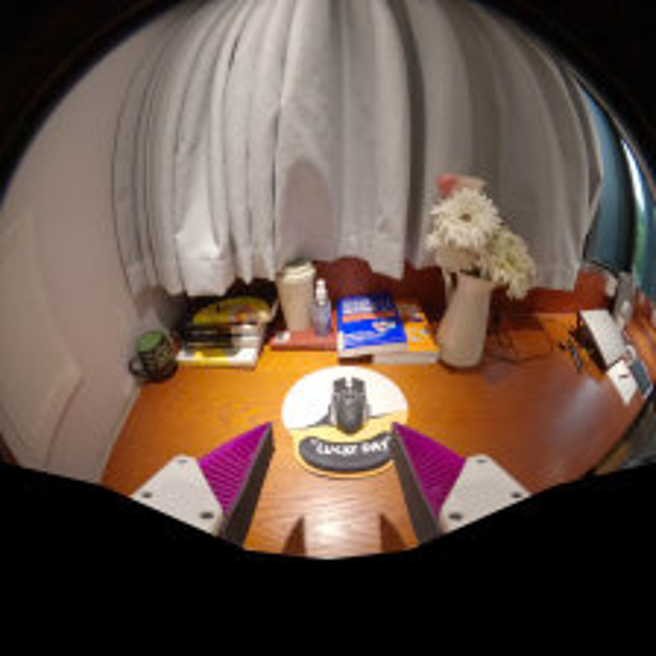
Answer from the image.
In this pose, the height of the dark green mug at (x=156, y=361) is 10.0 centimeters.
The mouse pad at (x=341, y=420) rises 4.1 centimeters from the table.
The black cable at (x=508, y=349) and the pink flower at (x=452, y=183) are 45.4 centimeters apart.
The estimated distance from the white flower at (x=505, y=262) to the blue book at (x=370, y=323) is 32.8 centimeters.
